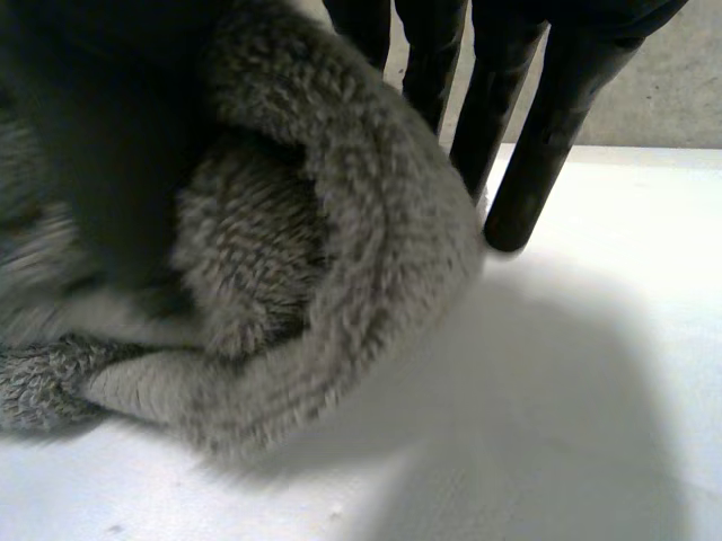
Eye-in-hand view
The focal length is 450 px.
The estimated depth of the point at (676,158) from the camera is 17.1 in.
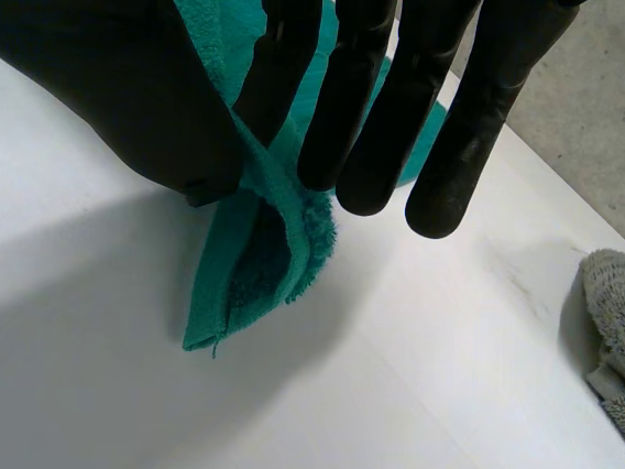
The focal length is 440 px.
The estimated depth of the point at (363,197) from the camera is 4.9 in.
